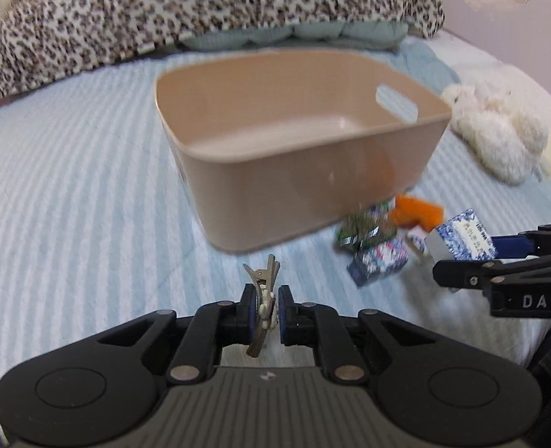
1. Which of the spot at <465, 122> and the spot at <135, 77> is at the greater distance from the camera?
spot at <135, 77>
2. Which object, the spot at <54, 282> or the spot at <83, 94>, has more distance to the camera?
spot at <83, 94>
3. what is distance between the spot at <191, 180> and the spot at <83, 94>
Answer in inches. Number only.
18.9
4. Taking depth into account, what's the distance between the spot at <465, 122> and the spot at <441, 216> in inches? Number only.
10.3
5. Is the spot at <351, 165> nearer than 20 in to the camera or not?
Yes
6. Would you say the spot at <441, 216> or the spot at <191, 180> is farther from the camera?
spot at <441, 216>
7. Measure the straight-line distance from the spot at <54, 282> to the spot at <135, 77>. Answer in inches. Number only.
17.8
